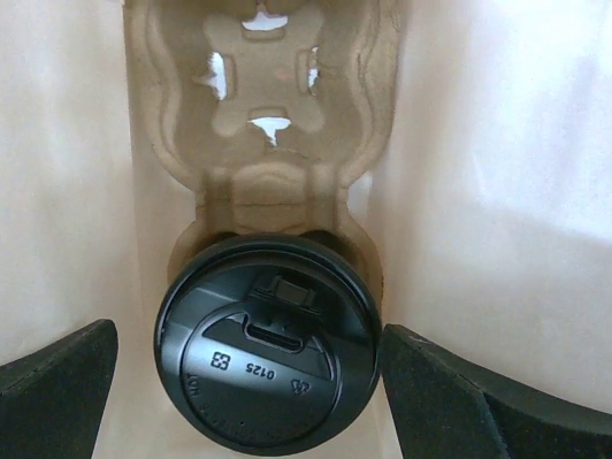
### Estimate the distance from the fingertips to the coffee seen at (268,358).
1.0in

